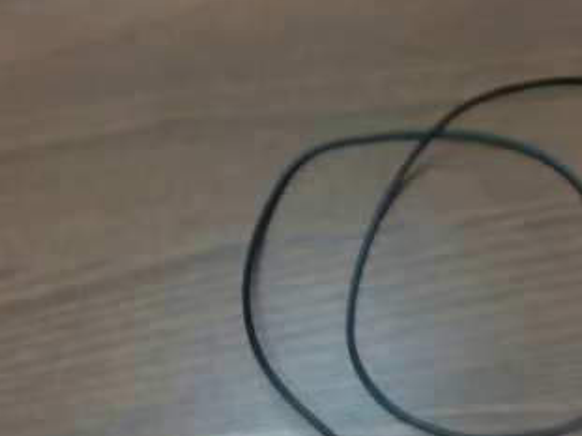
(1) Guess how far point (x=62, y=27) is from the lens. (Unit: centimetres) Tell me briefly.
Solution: In this image, the depth of point (x=62, y=27) is roughly 47.6 cm.
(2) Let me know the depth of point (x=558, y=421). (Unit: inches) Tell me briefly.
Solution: In this image, the depth of point (x=558, y=421) is roughly 13.1 in.
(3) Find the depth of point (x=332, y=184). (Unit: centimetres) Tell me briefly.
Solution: From where the picture was taken, point (x=332, y=184) is about 40.2 cm away.
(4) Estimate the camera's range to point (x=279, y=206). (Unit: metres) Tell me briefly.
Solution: Point (x=279, y=206) lies at roughly 0.399 m from the camera.
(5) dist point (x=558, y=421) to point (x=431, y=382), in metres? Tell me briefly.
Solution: The direct distance between point (x=558, y=421) and point (x=431, y=382) works out to 0.072 m.
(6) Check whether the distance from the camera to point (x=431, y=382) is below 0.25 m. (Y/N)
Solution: N
